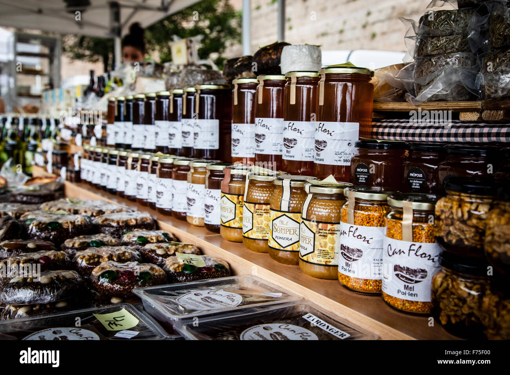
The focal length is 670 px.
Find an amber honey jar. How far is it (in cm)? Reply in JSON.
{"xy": [410, 252], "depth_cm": 70.7}
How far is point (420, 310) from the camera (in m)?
0.717
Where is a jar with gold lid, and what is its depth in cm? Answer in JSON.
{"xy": [286, 218], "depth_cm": 86.8}
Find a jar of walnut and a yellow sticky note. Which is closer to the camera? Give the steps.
Jar of walnut: pixel (464, 215), depth: about 65.5 cm
Yellow sticky note: pixel (117, 320), depth: about 80.7 cm
Depths: 65.5 < 80.7
Answer: jar of walnut
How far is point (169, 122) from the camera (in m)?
1.284
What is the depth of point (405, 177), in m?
0.826
